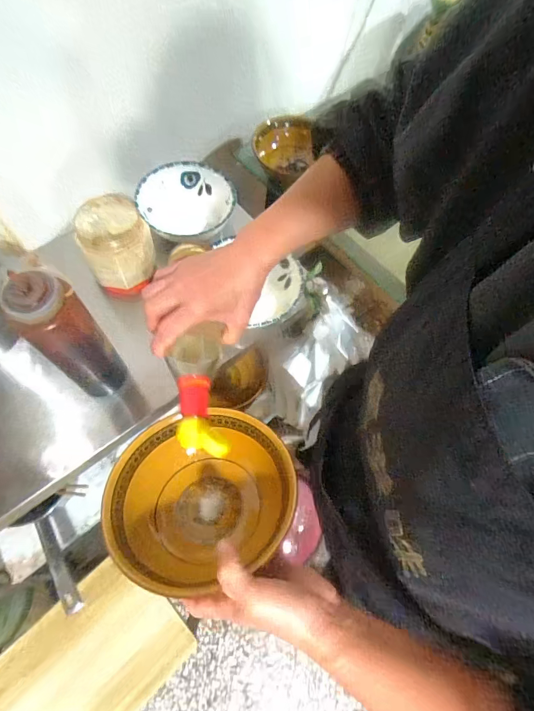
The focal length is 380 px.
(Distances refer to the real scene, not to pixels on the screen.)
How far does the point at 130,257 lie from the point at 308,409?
0.479 metres

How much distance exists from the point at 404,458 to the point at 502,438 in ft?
0.248

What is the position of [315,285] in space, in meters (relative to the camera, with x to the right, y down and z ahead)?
(0.083, -0.126, 0.675)

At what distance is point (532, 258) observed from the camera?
0.198 metres

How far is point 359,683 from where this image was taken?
0.286m

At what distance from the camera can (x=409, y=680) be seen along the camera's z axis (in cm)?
27.9

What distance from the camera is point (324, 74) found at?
105.0cm

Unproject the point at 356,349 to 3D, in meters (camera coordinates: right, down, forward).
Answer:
(0.181, -0.015, 0.796)

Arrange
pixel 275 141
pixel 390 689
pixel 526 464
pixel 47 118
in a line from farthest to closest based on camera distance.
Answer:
pixel 275 141 → pixel 47 118 → pixel 390 689 → pixel 526 464

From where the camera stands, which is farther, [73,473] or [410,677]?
[73,473]

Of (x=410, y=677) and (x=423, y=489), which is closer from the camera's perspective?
(x=423, y=489)

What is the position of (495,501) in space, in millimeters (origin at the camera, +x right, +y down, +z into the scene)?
(114, 73, 199)

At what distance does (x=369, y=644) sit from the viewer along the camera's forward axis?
30.0 cm

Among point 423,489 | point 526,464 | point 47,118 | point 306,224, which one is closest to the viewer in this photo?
point 526,464

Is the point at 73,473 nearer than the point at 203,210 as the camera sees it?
Yes

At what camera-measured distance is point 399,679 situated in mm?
281

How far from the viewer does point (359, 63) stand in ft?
3.474

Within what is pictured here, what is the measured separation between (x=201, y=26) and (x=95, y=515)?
3.089 ft

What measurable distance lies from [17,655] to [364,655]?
0.764m

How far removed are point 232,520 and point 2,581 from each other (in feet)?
2.041

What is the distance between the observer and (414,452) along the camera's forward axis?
0.249 meters

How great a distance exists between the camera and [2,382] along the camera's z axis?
61.0cm

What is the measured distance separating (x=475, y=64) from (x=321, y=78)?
3.293 ft
